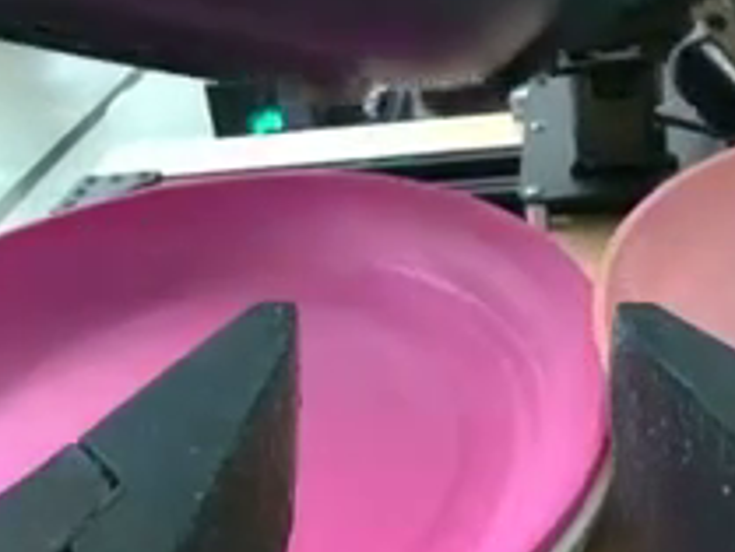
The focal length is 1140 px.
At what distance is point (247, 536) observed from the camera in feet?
0.259

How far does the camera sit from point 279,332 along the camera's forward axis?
0.320 ft

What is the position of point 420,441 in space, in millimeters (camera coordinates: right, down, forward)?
(12, 36, 260)

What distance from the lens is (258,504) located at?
0.267 ft

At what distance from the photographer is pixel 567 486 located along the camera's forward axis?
211 millimetres

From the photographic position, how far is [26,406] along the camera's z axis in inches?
11.59

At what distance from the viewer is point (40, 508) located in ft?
0.221

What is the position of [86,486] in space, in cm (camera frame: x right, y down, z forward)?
(-1.7, 1.2, 7.0)

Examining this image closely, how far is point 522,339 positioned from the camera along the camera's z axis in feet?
0.896

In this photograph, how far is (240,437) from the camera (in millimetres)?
77

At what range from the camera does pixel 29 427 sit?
0.289m
